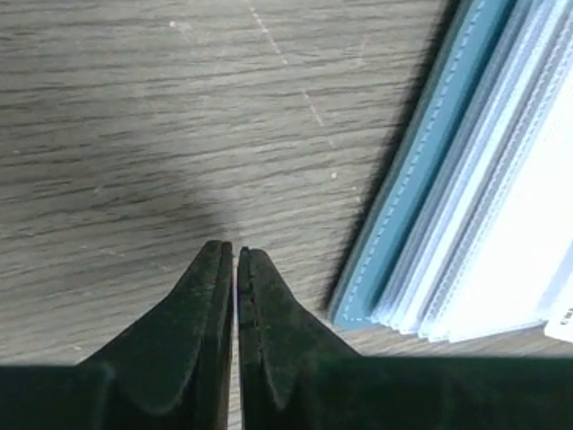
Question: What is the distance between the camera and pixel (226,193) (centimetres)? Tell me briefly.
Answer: From the lens, pixel (226,193) is about 15 cm away.

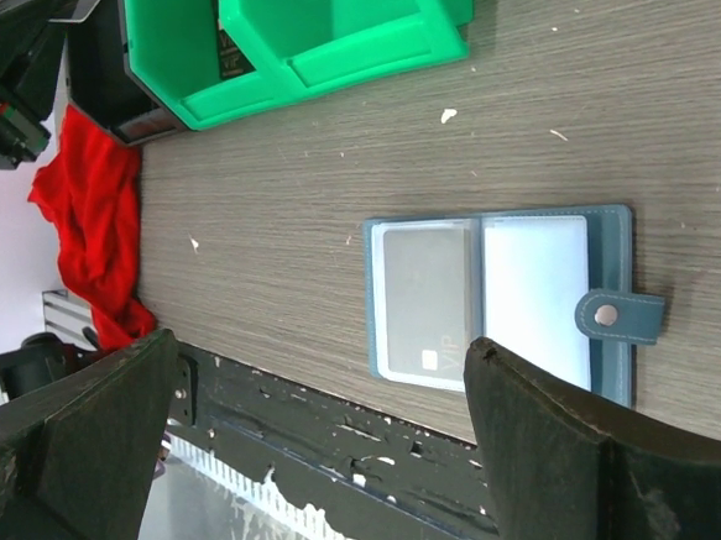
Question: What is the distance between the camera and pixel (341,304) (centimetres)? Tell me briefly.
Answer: From the lens, pixel (341,304) is about 37 cm away.

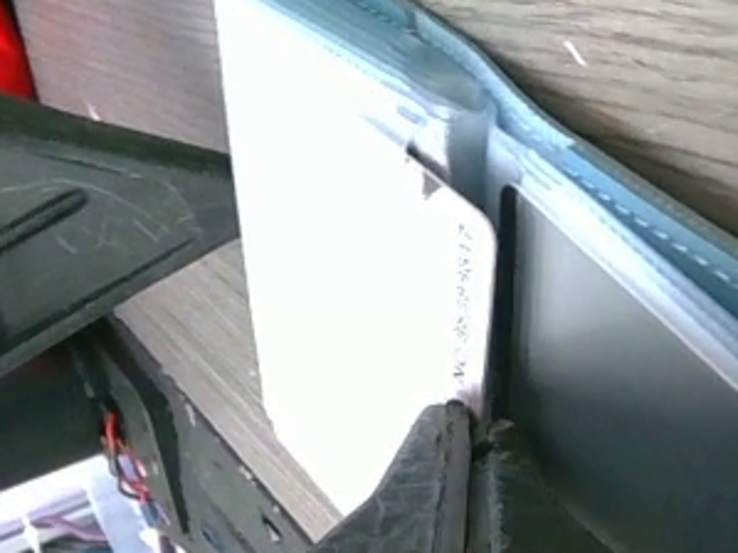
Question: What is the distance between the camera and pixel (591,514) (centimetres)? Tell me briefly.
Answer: From the lens, pixel (591,514) is about 13 cm away.

